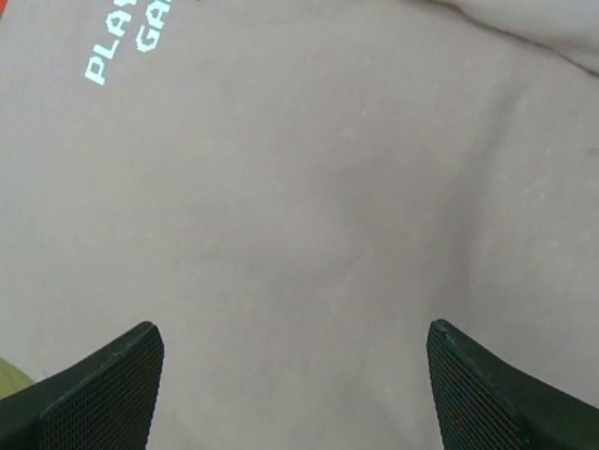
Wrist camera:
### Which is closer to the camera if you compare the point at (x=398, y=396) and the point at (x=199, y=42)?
It looks like the point at (x=398, y=396) is nearer.

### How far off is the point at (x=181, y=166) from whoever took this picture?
About 294 mm from the camera.

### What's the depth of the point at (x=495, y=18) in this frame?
It's about 241 mm away.

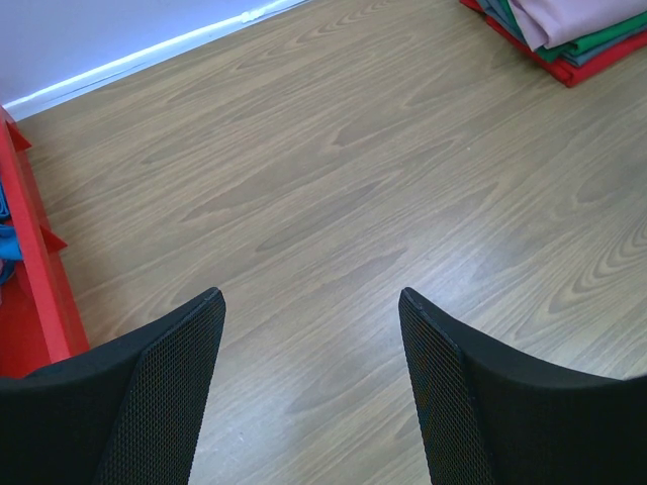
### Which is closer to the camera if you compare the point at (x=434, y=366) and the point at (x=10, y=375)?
It looks like the point at (x=434, y=366) is nearer.

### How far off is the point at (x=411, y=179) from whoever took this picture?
About 439 mm from the camera.

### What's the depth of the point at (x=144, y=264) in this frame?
It's about 395 mm away.

